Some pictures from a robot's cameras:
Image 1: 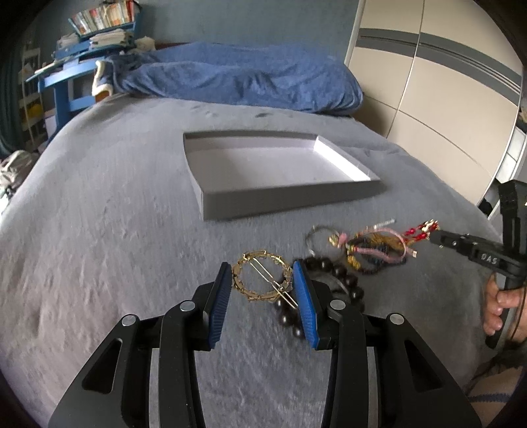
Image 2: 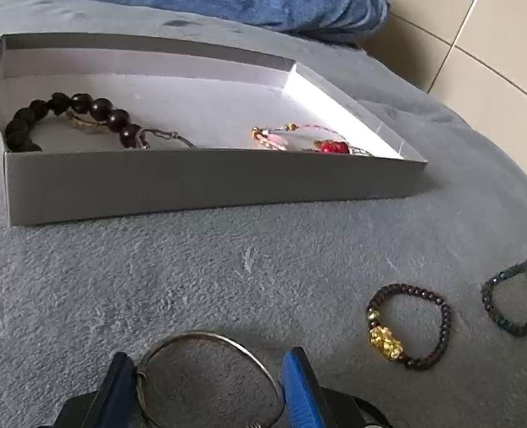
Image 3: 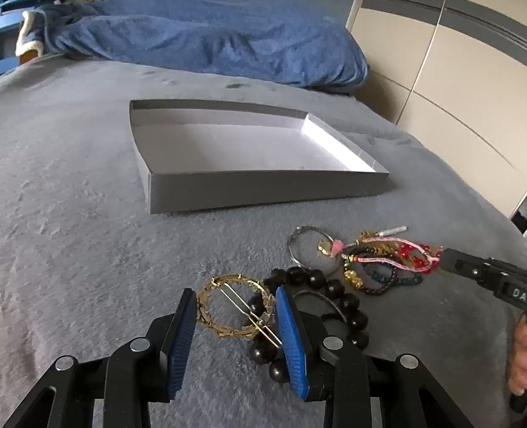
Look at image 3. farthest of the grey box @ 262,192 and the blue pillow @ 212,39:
The blue pillow
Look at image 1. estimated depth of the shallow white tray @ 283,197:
22.5 centimeters
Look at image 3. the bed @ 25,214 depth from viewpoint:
14.5 centimeters
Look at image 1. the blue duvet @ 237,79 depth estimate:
77.1 centimeters
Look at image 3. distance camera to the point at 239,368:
11.9 centimeters
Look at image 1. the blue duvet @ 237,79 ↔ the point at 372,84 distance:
131.4 centimeters
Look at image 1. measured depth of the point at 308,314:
7.9 centimeters
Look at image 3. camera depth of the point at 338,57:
87.5 centimeters
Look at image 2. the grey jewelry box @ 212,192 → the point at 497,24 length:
152.9 centimeters
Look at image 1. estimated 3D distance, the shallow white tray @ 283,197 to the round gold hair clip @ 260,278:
9.6 centimeters
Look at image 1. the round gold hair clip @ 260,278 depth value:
17.1 centimeters
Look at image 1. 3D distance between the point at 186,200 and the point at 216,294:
17.1 centimeters
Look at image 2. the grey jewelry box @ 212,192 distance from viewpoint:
19.0 centimeters
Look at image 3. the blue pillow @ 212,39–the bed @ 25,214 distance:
88.4 centimeters
